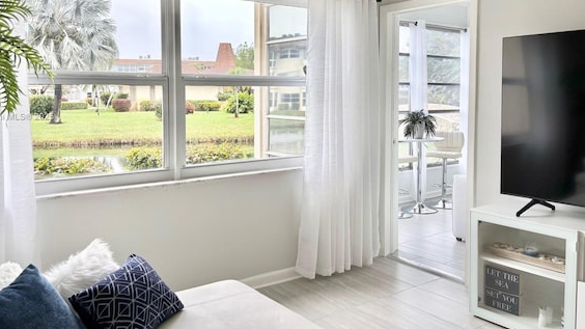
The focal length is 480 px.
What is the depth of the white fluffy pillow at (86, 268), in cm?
203.1
